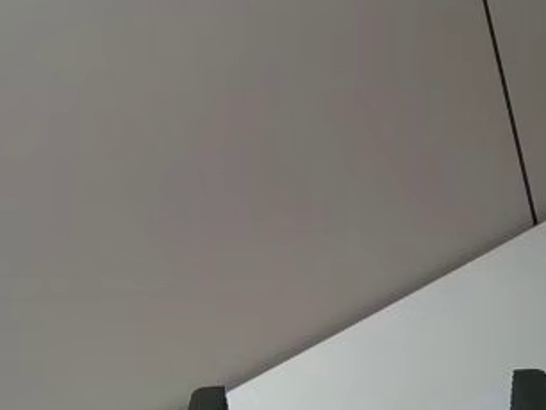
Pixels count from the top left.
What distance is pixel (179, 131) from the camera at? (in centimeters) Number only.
45
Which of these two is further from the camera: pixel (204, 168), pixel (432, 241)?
pixel (432, 241)
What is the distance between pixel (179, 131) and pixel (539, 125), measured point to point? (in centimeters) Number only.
30
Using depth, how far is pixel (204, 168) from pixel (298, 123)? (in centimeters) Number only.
7
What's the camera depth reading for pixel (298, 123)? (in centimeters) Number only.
48
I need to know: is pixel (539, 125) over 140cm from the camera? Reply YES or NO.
NO
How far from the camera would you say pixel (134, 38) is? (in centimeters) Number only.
43
